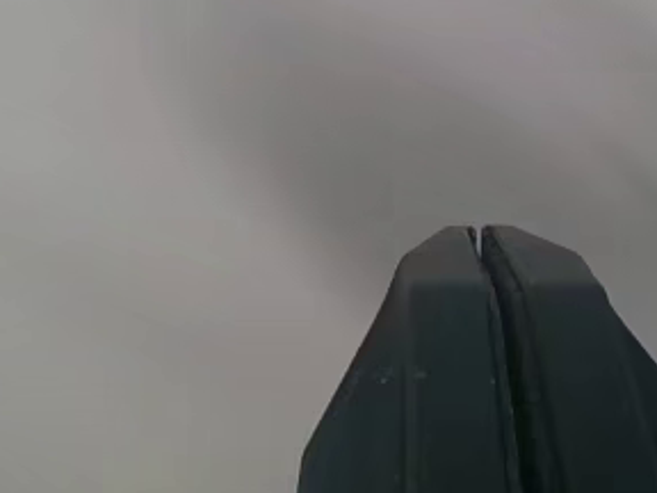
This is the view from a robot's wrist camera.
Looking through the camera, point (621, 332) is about 7.1 cm away.
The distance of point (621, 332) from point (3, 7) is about 21.6 cm.
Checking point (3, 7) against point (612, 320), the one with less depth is point (612, 320).
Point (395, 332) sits 7.2 cm from the camera.
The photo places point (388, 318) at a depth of 7.5 cm.
